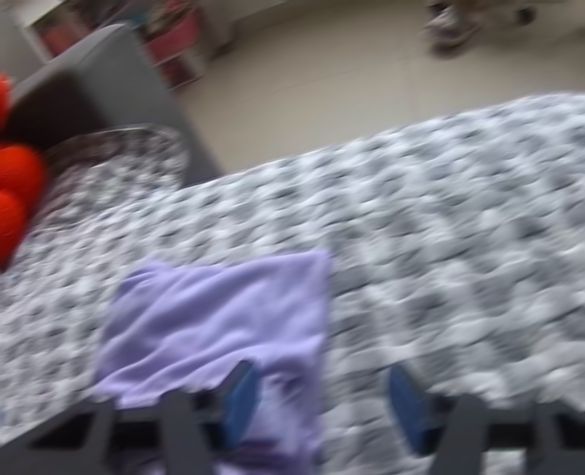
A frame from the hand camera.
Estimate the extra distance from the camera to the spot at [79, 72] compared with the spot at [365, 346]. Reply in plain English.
Estimated 31.5cm.
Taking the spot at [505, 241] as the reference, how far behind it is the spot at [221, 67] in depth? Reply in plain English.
Just about 148.5cm.
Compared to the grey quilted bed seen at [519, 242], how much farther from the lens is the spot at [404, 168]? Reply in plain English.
The gap is 6.9cm.
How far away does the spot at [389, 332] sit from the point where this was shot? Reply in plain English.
It's 19.1cm away.
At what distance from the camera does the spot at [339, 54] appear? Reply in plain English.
Close to 133.9cm.
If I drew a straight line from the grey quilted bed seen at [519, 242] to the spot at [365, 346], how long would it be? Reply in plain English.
approx 9.3cm
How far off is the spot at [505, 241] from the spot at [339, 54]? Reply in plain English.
About 129.9cm apart.
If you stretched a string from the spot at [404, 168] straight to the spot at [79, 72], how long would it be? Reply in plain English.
About 47.4cm, straight-line.
